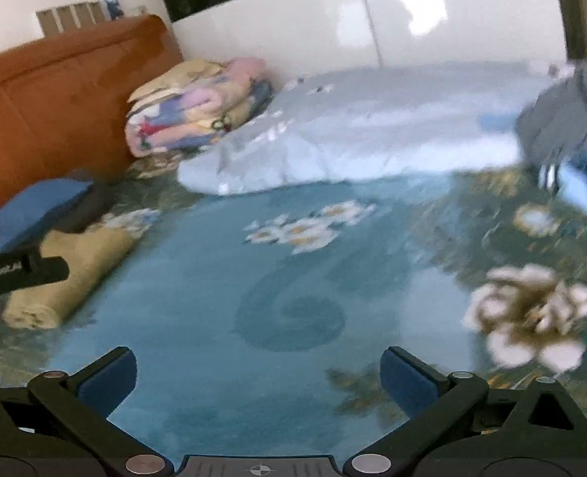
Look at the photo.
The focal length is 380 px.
So how far away from us is point (242, 47) in this picture (inches)?
around 74.3 inches
How far are point (429, 231) and point (410, 324) from each other (inches)?
around 7.4 inches
Point (410, 324) is how far from the camera (inches)?
around 15.5 inches
Distance from camera: which is greater, point (432, 281) or point (195, 235)?
point (195, 235)
I wonder if point (59, 248) is further away from the camera than point (429, 231). Return a boolean.
true
distance from camera to point (428, 68) (inches)?
around 53.0 inches
Taking depth into account, what's the distance between point (432, 281) and point (59, 248) (inches)?
around 28.3 inches
